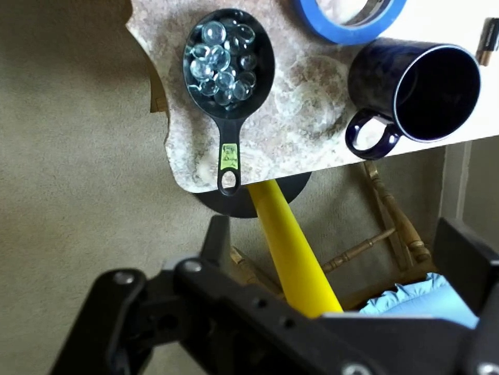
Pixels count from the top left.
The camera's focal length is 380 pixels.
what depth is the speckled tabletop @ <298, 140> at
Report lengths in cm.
41.5
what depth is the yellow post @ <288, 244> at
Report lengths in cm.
60.1
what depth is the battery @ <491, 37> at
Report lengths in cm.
39.9
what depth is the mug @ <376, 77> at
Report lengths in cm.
33.9
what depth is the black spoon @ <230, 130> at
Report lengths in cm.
35.5
